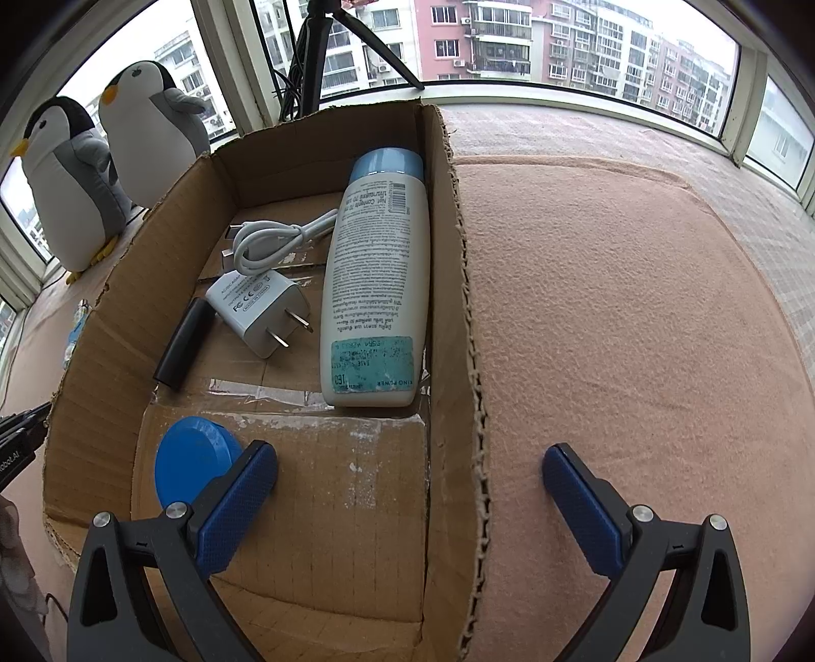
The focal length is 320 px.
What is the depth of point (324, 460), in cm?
9.9
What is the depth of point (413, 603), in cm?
7.4
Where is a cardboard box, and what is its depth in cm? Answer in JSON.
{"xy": [360, 559], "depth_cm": 8.3}
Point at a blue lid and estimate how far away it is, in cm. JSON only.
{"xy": [196, 451], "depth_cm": 9.0}
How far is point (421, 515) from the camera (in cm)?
8.7
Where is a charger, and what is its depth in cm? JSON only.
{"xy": [264, 306], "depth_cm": 11.0}
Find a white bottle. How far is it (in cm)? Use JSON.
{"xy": [377, 272], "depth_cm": 10.5}
